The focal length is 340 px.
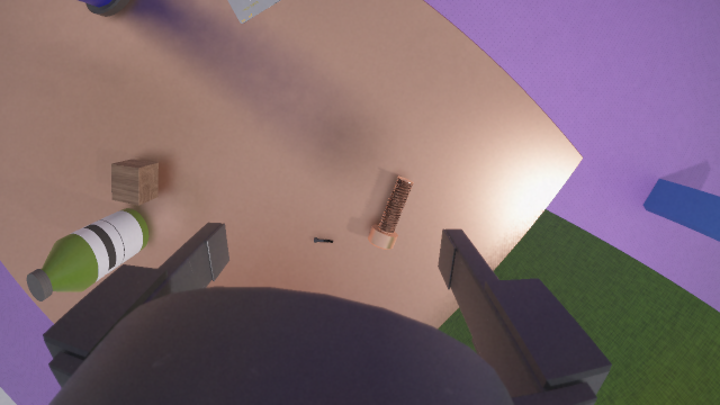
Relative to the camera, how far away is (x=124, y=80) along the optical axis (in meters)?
0.340

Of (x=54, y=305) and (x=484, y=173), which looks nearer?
(x=484, y=173)

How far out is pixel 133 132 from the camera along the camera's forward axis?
357 mm

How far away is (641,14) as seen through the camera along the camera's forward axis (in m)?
1.100

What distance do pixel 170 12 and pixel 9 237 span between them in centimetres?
54.2

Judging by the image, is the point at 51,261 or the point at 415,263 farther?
the point at 415,263

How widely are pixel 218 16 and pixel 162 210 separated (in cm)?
25.2

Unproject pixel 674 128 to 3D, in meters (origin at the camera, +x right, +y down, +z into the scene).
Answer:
(1.731, -0.406, 1.242)

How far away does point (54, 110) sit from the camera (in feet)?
1.128

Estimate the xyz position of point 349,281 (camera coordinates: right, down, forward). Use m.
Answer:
(-0.013, 0.098, 0.406)

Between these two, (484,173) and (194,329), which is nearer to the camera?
(194,329)

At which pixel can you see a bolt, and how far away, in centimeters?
(390, 216), 36.3 centimeters

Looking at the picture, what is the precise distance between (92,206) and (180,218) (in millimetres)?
160

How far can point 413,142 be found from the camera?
36.7 centimetres

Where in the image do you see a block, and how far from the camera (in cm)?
(134, 181), 32.8 cm

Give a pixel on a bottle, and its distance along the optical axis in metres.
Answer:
(89,254), 0.271 metres

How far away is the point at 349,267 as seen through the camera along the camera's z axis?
0.402 meters

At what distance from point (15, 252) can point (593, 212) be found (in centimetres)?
202.7

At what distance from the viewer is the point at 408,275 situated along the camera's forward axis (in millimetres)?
405

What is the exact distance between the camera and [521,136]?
365mm
